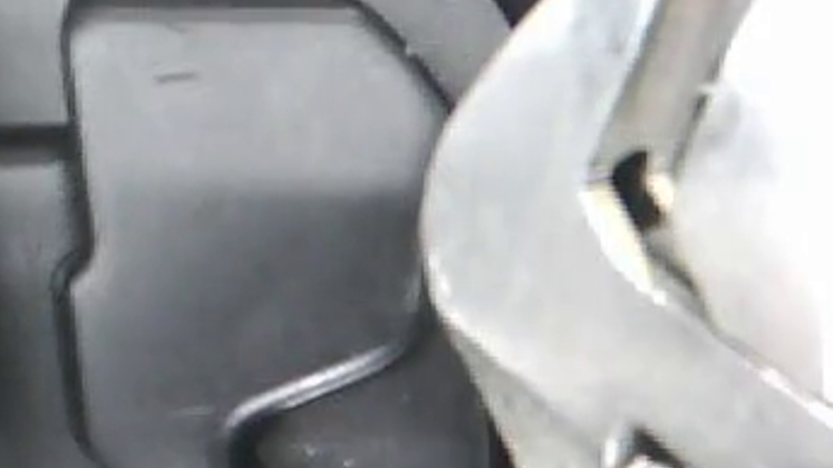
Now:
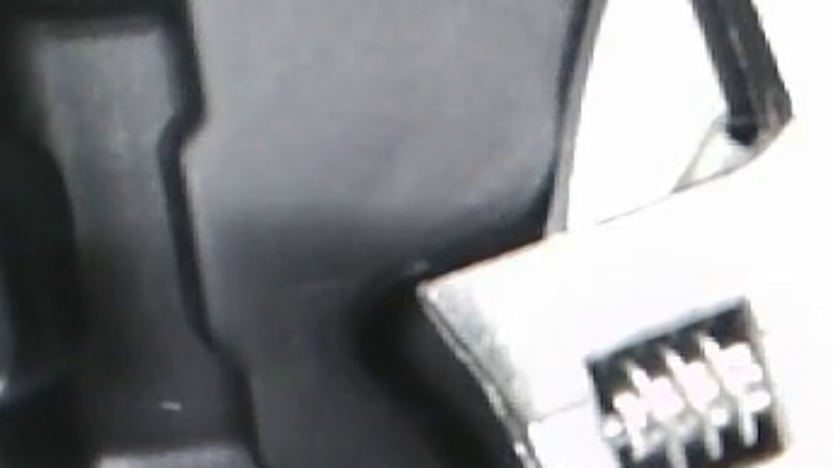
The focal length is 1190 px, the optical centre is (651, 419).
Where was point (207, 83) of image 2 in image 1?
[96, 228]
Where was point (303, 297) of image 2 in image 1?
[176, 417]
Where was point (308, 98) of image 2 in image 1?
[187, 247]
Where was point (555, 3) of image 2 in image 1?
[413, 177]
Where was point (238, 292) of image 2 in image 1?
[116, 411]
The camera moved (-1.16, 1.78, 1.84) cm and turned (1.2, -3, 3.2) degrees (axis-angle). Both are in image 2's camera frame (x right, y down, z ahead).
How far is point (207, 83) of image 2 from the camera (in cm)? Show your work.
Match in image 1: (96, 228)
Lens distortion: small
Without the rotation = (96, 228) rotated by (-1.2, 3, -3.2) degrees = (163, 286)
Disparity in y = 286 - 83 = 203 px
Pixels from centre = 286 - 419 = -133 px
Depth = (focal length × move down - pixels from centre × move ahead) / disparity = (1190 × 1.78 - (-133) × 1.84) / 203 = (2118.2 - (-244.72)) / 203 = 2362.92 / 203 = 11.6 cm
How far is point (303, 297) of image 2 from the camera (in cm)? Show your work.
Match in image 1: (176, 417)
Lens distortion: small
Without the rotation = (176, 417) rotated by (-1.2, 3, -3.2) degrees = (248, 466)
Disparity in y = 466 - 297 = 169 px
Pixels from centre = 466 - 419 = 47 px
Depth = (focal length × move down - pixels from centre × move ahead) / disparity = (1190 × 1.78 - 47 × 1.84) / 169 = (2118.2 - 86.48) / 169 = 2031.72 / 169 = 12.0 cm
